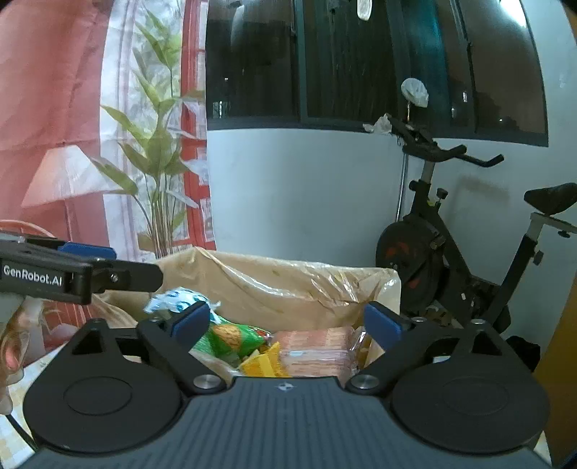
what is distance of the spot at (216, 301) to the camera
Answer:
Maybe 0.399 m.
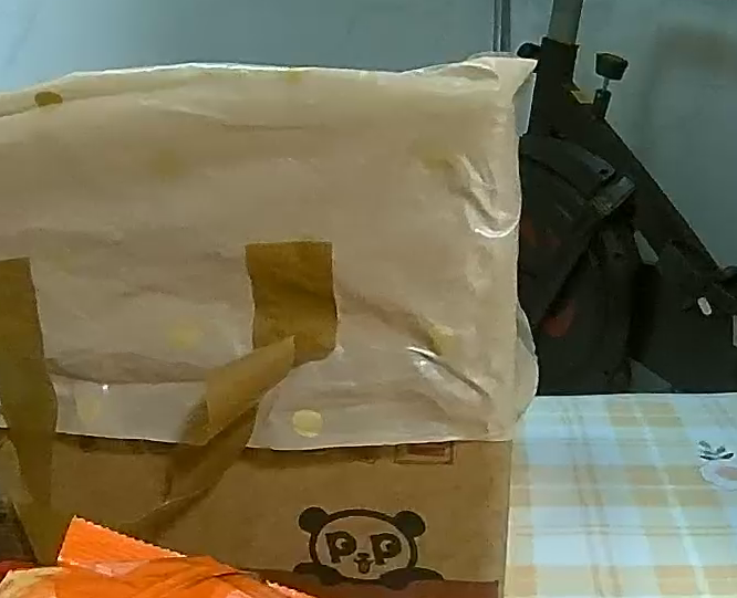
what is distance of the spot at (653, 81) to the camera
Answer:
Maybe 1.511 m.
